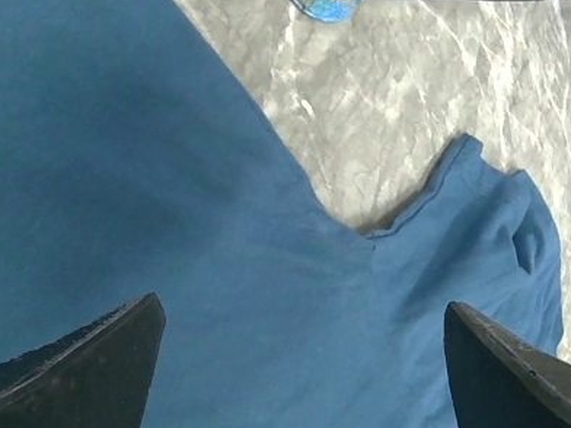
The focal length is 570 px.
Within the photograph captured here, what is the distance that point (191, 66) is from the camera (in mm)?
227

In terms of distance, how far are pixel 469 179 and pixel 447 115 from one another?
0.124ft

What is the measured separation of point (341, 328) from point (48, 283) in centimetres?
12.8

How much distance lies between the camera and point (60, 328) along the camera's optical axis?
196 mm

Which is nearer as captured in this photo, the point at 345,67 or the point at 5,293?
the point at 5,293

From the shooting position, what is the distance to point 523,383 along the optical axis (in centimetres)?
8.8

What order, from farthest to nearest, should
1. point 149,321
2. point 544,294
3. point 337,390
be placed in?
point 544,294, point 337,390, point 149,321

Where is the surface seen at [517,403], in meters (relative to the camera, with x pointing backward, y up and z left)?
(-0.091, -0.032, -0.039)

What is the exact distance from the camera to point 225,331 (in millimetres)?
230

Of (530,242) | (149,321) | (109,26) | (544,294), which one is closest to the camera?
(149,321)

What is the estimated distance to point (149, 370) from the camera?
0.470 feet

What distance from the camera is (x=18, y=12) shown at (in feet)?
0.64

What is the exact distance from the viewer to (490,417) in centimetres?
10.6

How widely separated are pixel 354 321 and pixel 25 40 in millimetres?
174

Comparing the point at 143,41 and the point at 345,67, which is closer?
the point at 143,41

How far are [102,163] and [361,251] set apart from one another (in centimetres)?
12.1

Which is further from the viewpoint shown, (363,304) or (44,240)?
(363,304)

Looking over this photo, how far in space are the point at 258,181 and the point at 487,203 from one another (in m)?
0.14

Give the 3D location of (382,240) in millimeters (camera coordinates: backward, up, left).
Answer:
(-270, -13, -46)

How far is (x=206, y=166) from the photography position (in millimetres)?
228

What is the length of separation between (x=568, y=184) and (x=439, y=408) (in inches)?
7.41

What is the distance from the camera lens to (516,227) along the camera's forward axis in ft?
1.03

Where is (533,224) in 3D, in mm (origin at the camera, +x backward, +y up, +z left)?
(-321, -6, -144)
